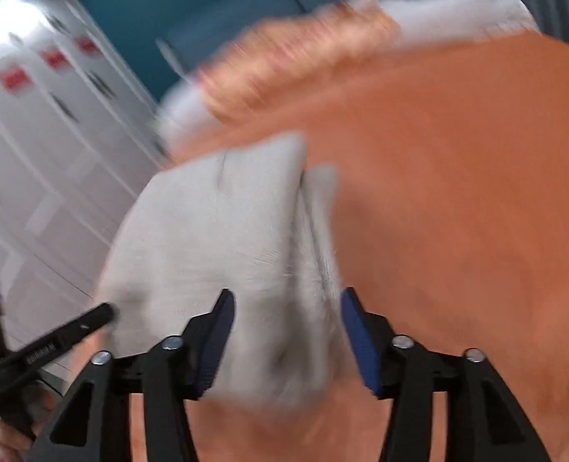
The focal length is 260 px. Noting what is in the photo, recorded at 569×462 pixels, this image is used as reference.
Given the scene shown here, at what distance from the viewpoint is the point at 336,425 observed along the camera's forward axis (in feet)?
0.51

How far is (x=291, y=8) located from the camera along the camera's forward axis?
3.854 feet

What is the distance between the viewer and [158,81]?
1652 millimetres

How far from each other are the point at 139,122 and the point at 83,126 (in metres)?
0.55

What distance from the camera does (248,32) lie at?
1.14m

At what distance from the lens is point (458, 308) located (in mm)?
168

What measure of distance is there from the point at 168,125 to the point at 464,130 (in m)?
1.08

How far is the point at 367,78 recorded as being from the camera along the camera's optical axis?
568mm

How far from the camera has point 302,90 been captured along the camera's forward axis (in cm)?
73.1

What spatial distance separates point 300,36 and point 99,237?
136.6 centimetres

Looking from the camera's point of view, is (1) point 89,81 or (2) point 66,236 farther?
(1) point 89,81

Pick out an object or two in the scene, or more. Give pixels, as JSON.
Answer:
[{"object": "teal wall", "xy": [202, 2]}, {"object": "white panelled cabinet", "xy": [37, 143]}]

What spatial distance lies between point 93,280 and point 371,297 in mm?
1372

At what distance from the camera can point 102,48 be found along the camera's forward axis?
1267 mm

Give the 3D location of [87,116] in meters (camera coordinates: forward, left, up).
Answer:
(1.166, 1.279, 0.732)

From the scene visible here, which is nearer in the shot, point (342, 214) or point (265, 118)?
point (342, 214)

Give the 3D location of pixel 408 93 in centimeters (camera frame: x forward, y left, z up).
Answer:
(42.3, -25.2, 28.0)
